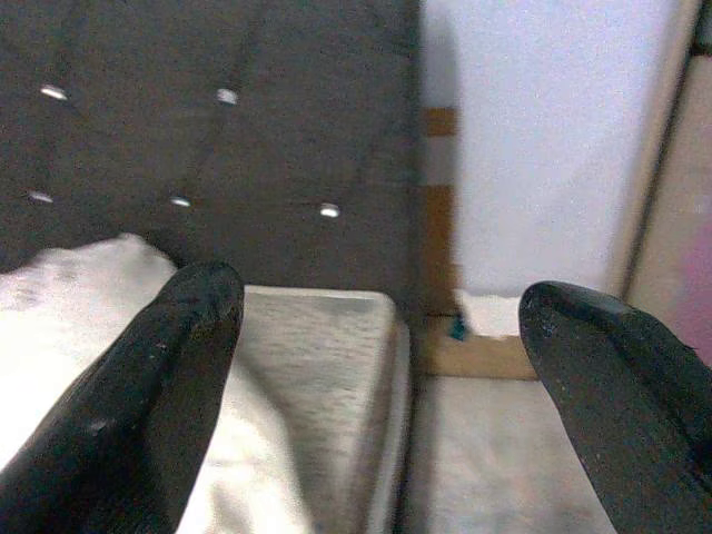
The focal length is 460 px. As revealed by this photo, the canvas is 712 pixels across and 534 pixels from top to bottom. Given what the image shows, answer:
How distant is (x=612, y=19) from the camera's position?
0.87 meters

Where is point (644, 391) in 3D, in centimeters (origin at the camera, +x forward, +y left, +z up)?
(6.5, -4.1, -1.8)

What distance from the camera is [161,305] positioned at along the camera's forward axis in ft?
0.25

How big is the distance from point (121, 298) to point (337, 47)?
1.398 feet

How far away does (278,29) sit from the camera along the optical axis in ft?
1.97

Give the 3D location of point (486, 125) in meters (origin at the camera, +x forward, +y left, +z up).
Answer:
(0.983, -0.279, 0.308)

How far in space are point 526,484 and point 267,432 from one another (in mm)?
614

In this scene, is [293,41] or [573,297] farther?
[293,41]

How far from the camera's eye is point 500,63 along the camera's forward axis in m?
0.93

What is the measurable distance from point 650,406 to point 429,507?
86.5cm

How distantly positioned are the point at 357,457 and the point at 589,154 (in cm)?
82.4

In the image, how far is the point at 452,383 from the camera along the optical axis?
1047mm

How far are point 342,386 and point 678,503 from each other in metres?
0.56

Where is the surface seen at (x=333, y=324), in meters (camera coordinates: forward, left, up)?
(0.713, 0.040, -0.091)

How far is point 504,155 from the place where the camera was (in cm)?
100.7

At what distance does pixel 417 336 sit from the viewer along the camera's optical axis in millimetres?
846

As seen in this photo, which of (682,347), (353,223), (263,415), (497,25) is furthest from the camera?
(497,25)

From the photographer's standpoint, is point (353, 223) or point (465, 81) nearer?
point (353, 223)

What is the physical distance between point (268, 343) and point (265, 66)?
1.304ft

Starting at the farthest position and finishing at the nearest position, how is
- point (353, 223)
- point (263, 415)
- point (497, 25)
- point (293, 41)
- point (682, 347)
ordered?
point (497, 25), point (353, 223), point (293, 41), point (263, 415), point (682, 347)

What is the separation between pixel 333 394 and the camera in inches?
23.25

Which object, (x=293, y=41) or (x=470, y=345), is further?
(x=470, y=345)

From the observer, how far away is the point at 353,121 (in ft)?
2.10
